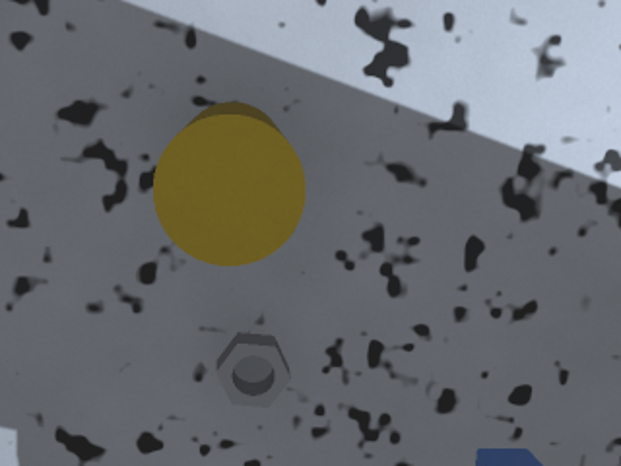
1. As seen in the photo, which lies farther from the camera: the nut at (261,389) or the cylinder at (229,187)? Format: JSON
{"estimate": "nut"}
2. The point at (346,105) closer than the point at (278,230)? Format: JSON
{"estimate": false}
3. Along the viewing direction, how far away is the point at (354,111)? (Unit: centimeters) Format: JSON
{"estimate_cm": 18.7}
